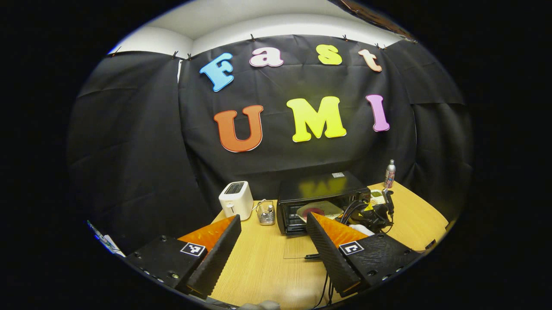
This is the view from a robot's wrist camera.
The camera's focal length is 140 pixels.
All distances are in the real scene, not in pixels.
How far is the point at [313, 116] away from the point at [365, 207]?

About 59.8 centimetres

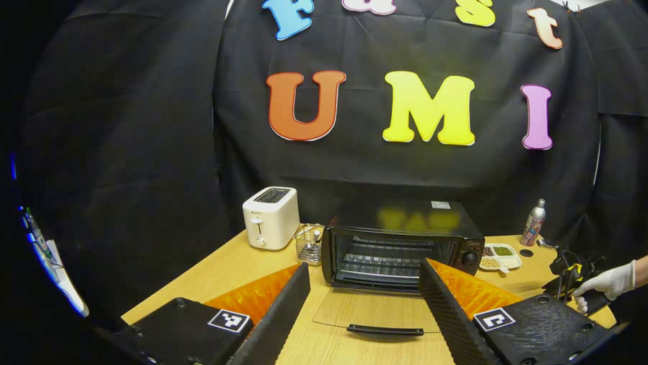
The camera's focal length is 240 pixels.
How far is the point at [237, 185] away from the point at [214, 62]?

About 56.6 centimetres

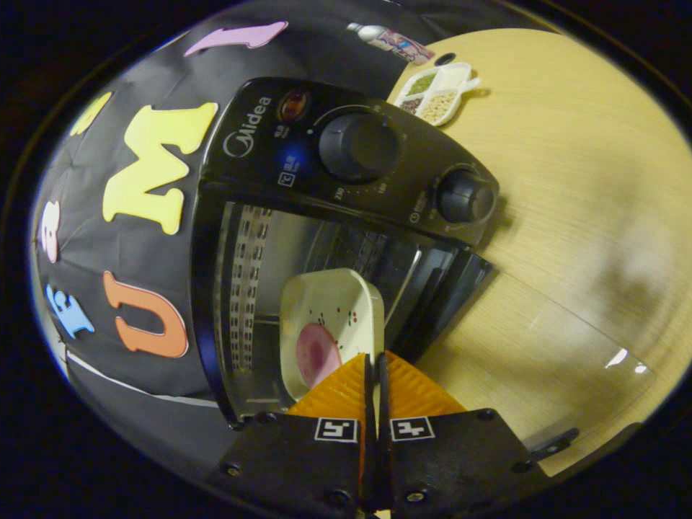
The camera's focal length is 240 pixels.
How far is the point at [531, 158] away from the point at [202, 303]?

About 26.4 centimetres

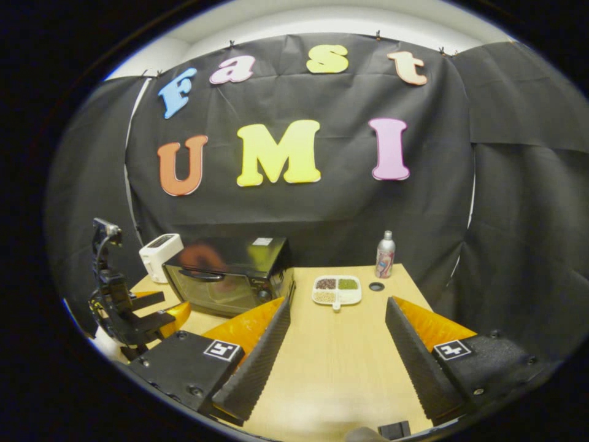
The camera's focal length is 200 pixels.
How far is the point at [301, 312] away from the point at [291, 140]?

About 70.3 centimetres

